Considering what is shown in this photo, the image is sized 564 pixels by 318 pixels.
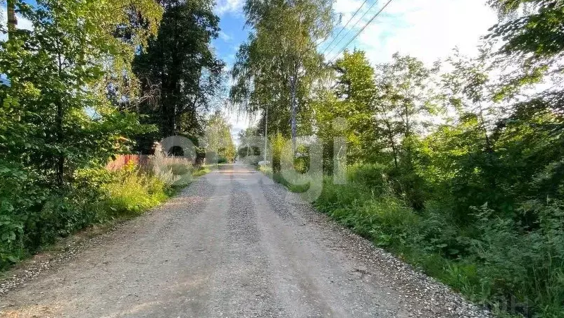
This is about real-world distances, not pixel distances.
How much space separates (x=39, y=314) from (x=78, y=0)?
456 cm

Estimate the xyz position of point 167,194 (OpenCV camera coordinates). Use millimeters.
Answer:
(-4273, 1303, 10278)

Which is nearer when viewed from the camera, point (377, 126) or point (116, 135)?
point (116, 135)

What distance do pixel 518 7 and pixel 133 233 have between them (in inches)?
328

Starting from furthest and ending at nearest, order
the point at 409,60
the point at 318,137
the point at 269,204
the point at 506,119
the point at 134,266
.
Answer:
the point at 318,137
the point at 269,204
the point at 409,60
the point at 506,119
the point at 134,266

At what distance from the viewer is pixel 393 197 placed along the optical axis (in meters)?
6.82

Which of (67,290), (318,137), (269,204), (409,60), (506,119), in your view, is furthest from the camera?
(318,137)

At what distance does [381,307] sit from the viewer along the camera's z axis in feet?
10.2

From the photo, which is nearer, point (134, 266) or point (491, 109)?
point (134, 266)

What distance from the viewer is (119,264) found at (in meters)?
3.87

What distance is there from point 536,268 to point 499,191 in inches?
67.3

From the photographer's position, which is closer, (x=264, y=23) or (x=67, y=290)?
(x=67, y=290)

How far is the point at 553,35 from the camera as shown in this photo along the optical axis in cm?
392

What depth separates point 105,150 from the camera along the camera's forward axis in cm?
482

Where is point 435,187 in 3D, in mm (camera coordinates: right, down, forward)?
(3037, 569, 6174)

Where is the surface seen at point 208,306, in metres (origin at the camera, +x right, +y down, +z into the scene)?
(-0.75, 1.49, 2.86)

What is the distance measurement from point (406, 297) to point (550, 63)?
13.2 ft

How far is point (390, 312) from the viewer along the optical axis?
119 inches

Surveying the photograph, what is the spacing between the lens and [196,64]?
18.5 m

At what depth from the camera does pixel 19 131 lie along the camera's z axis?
3565mm

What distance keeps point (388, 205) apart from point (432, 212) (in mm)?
1103

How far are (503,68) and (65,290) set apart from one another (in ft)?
23.0

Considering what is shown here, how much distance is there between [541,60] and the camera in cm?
463
